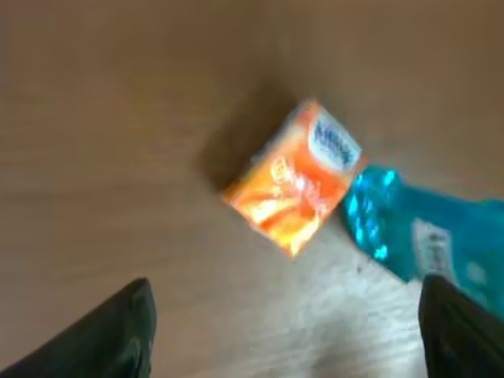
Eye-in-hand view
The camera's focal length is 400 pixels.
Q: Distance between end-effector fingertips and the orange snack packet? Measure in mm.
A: Something like 126 millimeters.
